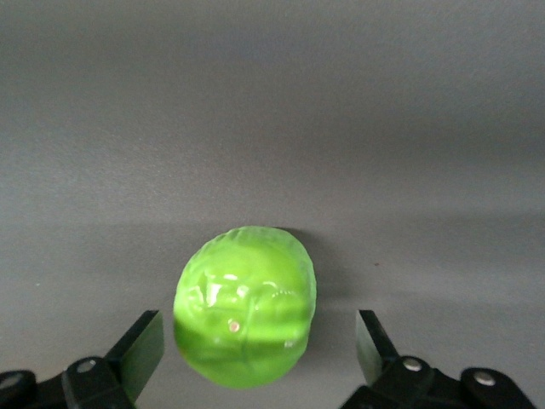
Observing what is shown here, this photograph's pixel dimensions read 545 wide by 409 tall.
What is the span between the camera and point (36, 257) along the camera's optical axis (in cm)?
20.9

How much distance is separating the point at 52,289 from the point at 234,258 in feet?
0.490

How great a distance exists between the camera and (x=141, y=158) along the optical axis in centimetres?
20.1

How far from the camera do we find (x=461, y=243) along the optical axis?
189 millimetres

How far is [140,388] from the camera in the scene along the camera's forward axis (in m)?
0.127

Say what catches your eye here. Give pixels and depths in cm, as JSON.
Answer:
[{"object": "apple", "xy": [245, 303], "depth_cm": 12.7}]

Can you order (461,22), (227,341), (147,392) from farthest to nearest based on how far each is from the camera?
(147,392), (461,22), (227,341)

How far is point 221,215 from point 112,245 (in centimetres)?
7.2

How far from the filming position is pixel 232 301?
5.04 inches

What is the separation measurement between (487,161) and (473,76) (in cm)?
4.9

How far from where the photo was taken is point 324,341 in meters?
0.197

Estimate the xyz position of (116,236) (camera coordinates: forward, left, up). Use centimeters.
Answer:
(20.4, 9.9, -1.9)

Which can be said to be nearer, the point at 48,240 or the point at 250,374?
the point at 250,374

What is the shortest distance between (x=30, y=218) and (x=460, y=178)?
26.4cm

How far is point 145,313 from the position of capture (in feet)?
0.471

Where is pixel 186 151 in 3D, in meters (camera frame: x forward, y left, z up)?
(0.199, 0.054, 0.033)

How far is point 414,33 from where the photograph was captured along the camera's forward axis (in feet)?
0.614

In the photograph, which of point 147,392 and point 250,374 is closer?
point 250,374
